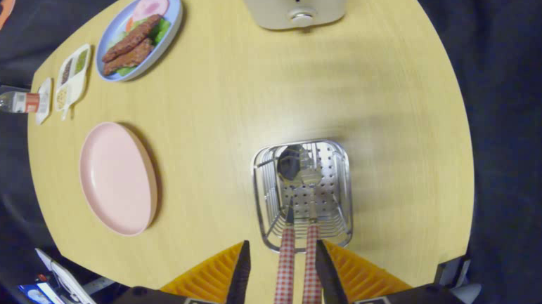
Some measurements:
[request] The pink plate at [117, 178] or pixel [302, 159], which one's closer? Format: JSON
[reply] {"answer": "pixel [302, 159]"}
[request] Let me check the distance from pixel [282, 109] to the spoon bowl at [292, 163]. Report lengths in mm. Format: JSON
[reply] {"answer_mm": 81}
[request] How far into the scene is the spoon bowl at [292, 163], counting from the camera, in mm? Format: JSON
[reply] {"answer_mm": 251}
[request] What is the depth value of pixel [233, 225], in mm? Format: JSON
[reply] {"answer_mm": 295}
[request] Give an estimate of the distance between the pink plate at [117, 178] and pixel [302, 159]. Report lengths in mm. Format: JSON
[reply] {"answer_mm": 322}
